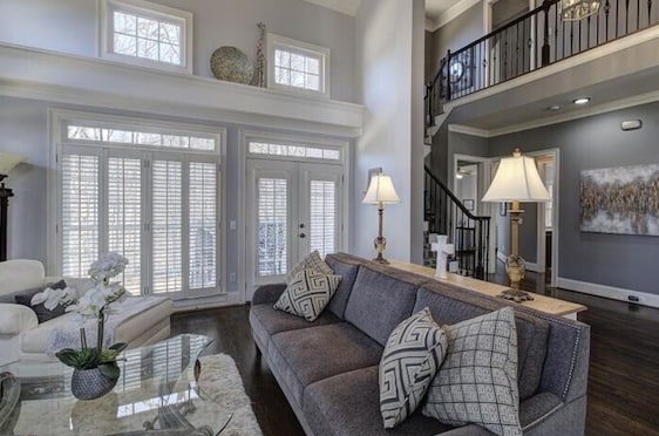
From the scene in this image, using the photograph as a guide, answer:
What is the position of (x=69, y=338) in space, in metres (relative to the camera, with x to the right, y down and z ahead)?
(-1.70, 0.79, 2.31)

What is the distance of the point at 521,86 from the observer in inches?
184

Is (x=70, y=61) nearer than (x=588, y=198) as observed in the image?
Yes

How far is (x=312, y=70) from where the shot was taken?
5.26 metres

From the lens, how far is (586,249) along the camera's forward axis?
5.11m

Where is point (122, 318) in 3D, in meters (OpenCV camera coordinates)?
(-1.53, 0.74, 2.58)

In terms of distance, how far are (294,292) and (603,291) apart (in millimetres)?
4849

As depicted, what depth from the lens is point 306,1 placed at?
5.14 meters

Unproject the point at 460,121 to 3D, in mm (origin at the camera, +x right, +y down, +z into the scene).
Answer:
(2260, -1668, 5786)

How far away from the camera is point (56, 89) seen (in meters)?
3.69

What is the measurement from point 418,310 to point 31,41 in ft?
15.8

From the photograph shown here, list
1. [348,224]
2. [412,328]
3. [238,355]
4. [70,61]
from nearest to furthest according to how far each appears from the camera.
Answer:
[412,328] → [238,355] → [70,61] → [348,224]

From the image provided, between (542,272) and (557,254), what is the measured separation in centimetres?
110

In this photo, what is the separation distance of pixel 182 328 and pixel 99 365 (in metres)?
2.36

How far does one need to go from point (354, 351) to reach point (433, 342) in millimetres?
782

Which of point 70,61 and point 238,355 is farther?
point 70,61

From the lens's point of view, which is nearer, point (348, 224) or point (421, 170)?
point (421, 170)

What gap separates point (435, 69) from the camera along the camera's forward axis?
24.7 ft

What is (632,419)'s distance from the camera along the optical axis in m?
2.12

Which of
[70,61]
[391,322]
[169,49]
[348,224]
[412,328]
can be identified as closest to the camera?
[412,328]

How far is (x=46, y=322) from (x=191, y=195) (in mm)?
2127

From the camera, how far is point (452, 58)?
623 cm

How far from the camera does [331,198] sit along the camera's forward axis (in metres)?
5.26
